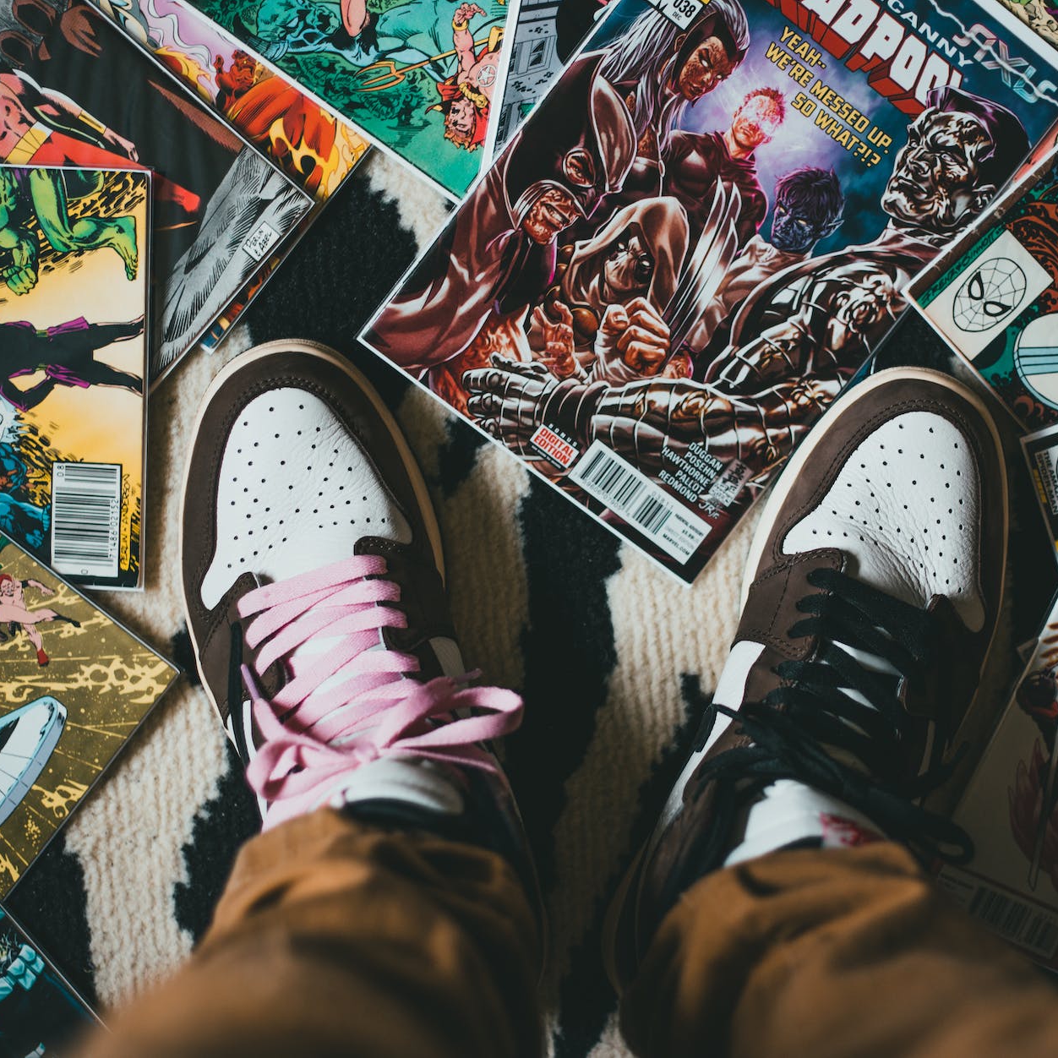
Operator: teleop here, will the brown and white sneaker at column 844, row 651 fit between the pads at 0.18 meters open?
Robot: Yep.
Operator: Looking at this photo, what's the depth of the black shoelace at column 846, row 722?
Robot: 0.403 meters.
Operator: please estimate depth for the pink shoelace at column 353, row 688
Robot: 0.394 meters.
